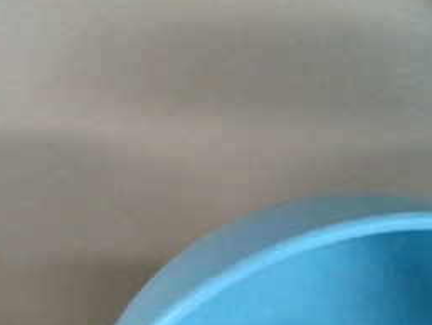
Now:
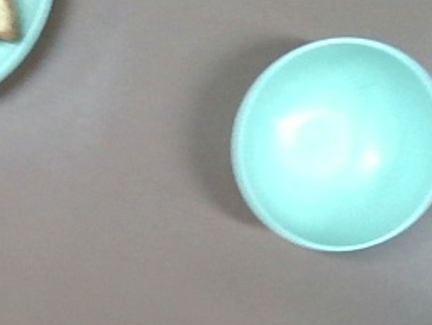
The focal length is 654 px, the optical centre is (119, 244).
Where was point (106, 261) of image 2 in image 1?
[292, 182]
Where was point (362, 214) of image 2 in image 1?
out of view
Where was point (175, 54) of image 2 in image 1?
out of view
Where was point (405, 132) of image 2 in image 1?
out of view
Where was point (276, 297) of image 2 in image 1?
out of view
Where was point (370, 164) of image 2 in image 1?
out of view
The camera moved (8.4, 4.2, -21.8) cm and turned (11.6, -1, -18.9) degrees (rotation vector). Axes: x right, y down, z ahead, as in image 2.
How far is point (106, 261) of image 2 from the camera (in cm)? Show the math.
Same point in image 1: (292, 182)
Lens distortion: small
With the camera's turn undone = (292, 182) rotated by (-11.6, 1, 18.9) degrees = (295, 375)
Shift in x = 295 - 106 = 189 px
Pixels from centre = 295 - 119 = 176 px
Depth = (focal length · move right - pixels from centre · move ahead) / shift = (654 · 8.4 - 176 · (-21.8)) / 189 = (5493.6 - (-3836.8)) / 189 = 9330.4 / 189 = 49.4 cm
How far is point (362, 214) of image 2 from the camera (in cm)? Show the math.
Same point in image 1: out of view, so can't triangulate
Depth ≈ 44.8 cm
